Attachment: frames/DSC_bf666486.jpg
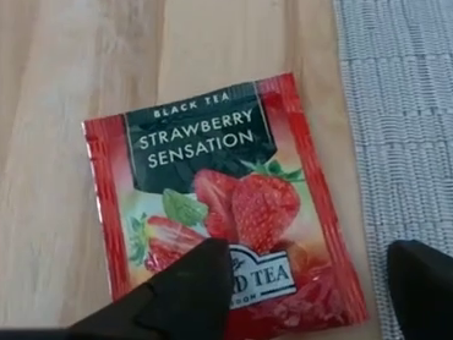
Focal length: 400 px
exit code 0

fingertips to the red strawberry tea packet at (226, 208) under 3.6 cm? yes
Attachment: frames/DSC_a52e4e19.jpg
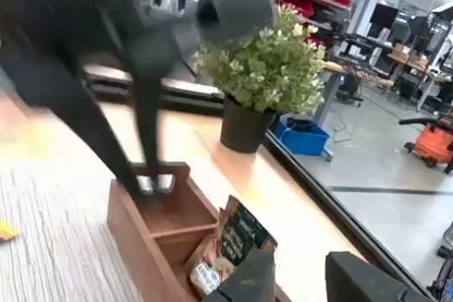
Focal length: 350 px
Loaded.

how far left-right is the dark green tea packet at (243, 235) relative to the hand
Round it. left 3 cm
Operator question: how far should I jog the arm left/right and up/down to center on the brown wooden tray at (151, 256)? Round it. left 10 cm, then down 8 cm
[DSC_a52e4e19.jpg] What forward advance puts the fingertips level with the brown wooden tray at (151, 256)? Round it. 13 cm
